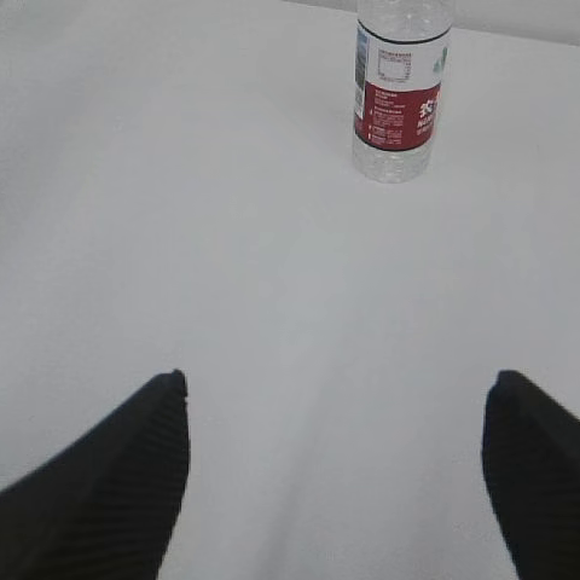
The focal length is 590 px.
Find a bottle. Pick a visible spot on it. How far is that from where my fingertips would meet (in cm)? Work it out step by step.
Where the fingertips would meet: pixel (333, 392), depth ~ 12.1 cm
Bottle: pixel (399, 91), depth ~ 40.8 cm
Ahead = object depth - fingertip depth = 40.8 - 12.1 = 28.7 cm
Right of the fingertips ~ 4.3 cm
Down from the fingertips ~ -14.7 cm
Total distance = sqrt(ahead**2 + right**2 + down**2) = sqrt(28.7**2 + 4.3**2 + (-14.7)**2) = 32.5 cm
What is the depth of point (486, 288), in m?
0.406
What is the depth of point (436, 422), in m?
0.345
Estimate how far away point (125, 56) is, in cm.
57.0
